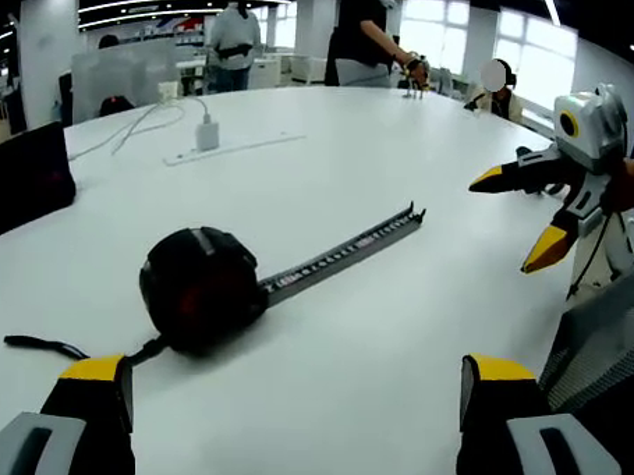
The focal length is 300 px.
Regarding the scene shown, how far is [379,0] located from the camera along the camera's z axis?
3.999 feet

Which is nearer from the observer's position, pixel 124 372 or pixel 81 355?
pixel 124 372

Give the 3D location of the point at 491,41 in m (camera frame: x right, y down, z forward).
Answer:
(3.163, -3.435, 3.696)

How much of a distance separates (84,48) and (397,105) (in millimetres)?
6060

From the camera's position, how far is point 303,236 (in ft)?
1.136

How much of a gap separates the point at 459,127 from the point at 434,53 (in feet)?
17.346

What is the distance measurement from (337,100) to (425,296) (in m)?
0.968

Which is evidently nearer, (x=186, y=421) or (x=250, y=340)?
(x=186, y=421)

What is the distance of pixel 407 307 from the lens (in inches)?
10.66

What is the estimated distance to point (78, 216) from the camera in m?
0.331

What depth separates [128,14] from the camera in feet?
12.923

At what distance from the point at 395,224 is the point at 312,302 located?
14.9 centimetres

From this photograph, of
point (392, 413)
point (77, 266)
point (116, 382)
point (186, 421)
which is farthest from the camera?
point (77, 266)

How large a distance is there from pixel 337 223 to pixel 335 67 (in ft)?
4.539

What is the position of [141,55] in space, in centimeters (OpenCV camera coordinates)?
(-69.1, -71.8, 84.8)

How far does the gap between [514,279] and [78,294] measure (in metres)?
0.506

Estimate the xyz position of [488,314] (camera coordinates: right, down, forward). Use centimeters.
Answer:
(18.1, 8.2, 26.6)

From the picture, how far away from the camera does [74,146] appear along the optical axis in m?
0.558

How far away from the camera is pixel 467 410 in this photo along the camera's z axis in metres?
0.080

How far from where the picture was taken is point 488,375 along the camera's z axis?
0.282 ft

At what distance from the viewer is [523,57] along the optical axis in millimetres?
3394

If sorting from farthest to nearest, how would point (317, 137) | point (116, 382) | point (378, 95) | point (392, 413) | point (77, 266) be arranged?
point (378, 95)
point (317, 137)
point (77, 266)
point (392, 413)
point (116, 382)

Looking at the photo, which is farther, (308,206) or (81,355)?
(308,206)
